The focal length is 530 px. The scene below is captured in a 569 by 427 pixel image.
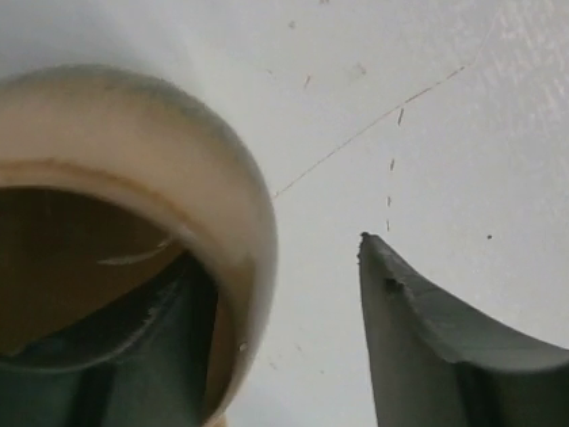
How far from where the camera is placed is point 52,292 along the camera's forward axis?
0.185m

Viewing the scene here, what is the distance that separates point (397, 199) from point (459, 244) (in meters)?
0.036

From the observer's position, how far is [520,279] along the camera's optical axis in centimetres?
23.2

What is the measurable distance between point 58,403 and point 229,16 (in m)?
0.143

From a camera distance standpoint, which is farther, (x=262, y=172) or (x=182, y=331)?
(x=262, y=172)

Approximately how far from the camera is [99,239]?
198mm

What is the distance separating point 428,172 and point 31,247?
5.79 inches

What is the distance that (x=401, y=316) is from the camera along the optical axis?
91 millimetres

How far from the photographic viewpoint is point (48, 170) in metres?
0.101

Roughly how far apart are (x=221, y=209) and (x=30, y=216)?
10.0 centimetres

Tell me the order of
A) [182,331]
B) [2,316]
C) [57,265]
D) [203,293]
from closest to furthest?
[182,331], [203,293], [2,316], [57,265]

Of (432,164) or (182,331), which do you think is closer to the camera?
(182,331)

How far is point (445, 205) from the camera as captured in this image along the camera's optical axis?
0.690ft

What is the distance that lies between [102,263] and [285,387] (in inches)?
4.10

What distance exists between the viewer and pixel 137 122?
0.117 meters

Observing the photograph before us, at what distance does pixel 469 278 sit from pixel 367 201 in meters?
0.062

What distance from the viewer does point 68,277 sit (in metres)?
0.191

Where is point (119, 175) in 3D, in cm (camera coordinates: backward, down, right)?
(-10.4, -0.7, -3.2)

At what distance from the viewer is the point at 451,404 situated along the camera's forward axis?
0.209ft

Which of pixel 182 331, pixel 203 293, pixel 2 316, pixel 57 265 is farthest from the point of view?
pixel 57 265

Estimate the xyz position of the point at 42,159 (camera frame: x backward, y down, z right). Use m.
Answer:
(-0.102, -0.010, -0.046)

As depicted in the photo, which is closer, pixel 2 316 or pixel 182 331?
pixel 182 331

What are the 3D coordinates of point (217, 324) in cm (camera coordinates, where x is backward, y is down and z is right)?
(-13.1, 2.7, -1.6)
